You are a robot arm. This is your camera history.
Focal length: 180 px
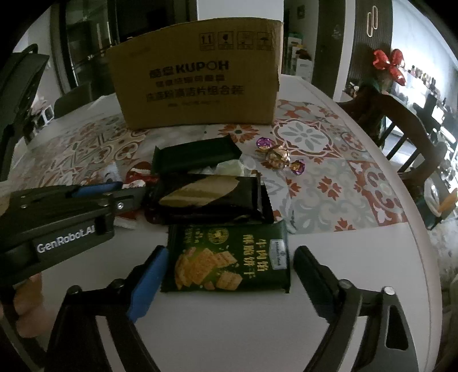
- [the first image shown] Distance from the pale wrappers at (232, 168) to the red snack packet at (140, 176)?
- ~3.6 in
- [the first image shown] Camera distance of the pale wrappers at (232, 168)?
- ~6.4 in
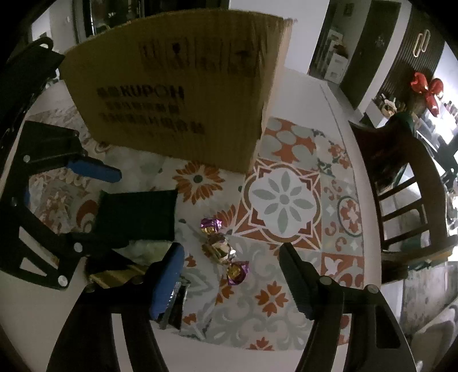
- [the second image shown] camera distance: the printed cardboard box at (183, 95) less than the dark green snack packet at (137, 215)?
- yes
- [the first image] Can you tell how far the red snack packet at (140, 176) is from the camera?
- ~6.2 in
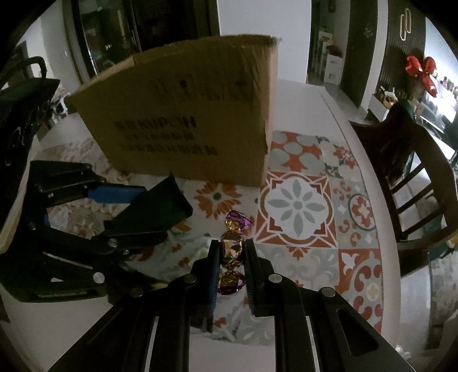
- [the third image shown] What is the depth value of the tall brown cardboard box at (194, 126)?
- ~5.6 in
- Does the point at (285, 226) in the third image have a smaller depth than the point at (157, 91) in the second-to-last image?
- no
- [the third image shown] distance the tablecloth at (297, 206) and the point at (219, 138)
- ~4.4 in
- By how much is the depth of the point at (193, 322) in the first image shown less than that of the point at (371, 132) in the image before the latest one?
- 9.5 in
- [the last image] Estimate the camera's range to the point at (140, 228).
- ~4.6 in
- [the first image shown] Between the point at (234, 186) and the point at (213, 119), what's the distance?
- ~5.5 in
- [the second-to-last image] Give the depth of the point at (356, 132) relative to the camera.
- ~13.7 in
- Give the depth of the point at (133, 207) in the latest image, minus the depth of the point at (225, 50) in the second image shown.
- 2.5 in
